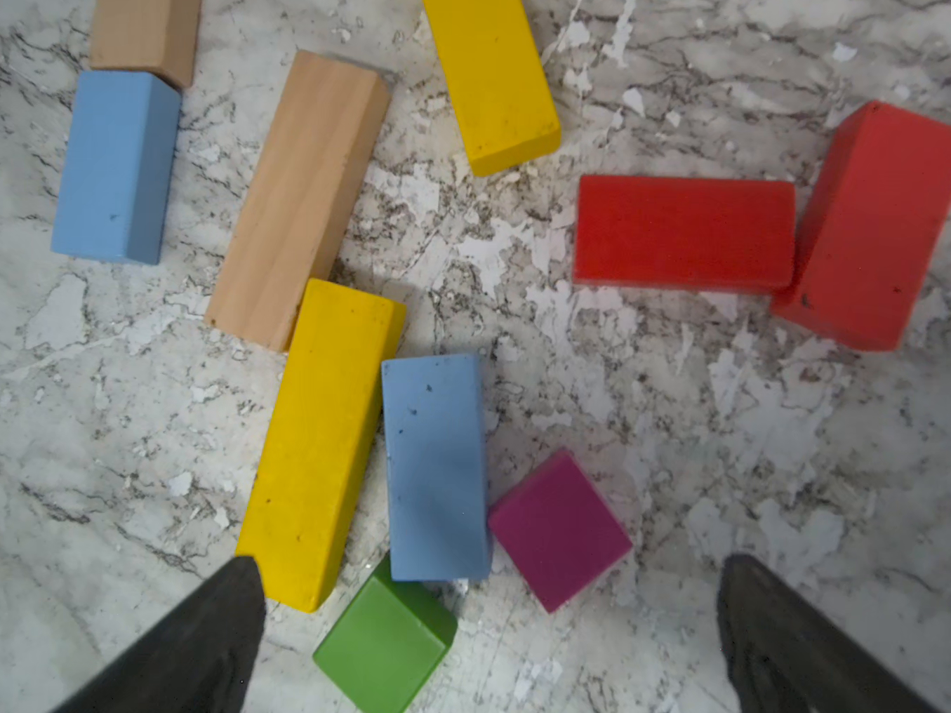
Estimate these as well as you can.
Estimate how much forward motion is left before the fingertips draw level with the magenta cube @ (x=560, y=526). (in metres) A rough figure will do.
0.03 meters along the approach axis.
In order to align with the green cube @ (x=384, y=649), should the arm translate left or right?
Pretty sure it's left.
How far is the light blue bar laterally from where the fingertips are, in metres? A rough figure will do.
That's 0.12 meters to the left.
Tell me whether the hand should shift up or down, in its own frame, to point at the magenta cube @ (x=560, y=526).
Move down.
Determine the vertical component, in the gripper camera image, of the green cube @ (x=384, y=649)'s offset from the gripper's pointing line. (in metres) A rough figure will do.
I'd say 0.05 meters down.
